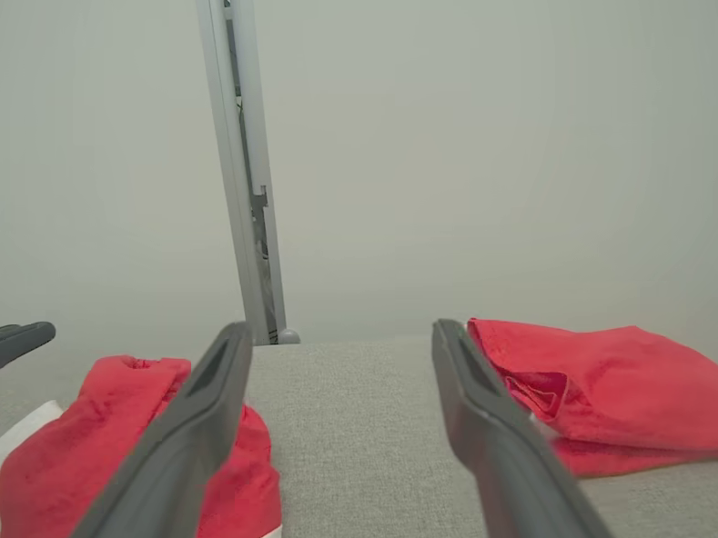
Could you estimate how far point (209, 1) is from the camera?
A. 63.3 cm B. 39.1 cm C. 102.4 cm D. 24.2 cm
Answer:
A
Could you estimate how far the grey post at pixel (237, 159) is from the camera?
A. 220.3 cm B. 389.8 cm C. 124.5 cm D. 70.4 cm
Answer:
D
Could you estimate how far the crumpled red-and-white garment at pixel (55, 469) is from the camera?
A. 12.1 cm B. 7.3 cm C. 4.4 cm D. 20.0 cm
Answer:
D
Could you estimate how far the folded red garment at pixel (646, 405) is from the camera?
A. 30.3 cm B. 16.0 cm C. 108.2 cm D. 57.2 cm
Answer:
A
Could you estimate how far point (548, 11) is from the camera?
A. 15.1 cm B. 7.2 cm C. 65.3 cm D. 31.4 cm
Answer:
C
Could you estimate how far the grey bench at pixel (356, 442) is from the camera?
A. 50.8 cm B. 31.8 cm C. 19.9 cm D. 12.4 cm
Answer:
B
